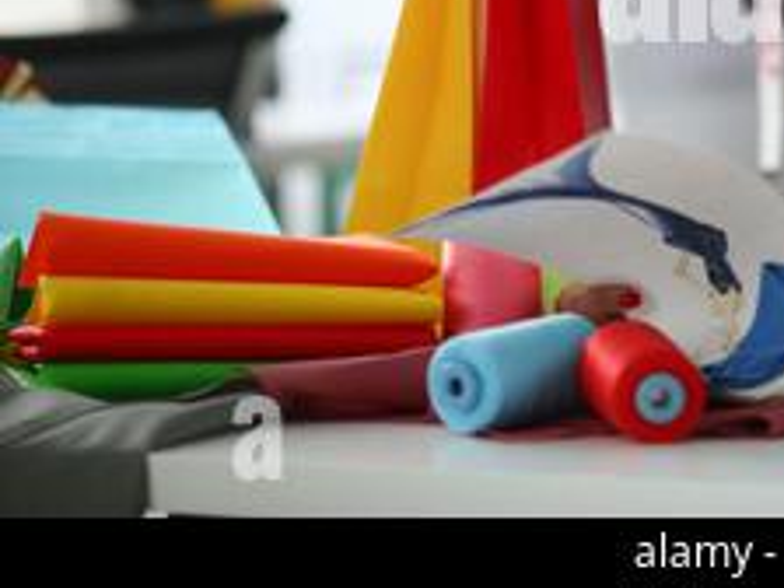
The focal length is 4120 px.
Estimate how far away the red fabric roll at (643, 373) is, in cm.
252.1
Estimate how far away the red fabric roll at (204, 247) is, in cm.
264.4
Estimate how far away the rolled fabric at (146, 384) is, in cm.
259.7
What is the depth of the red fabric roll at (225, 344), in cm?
262.6
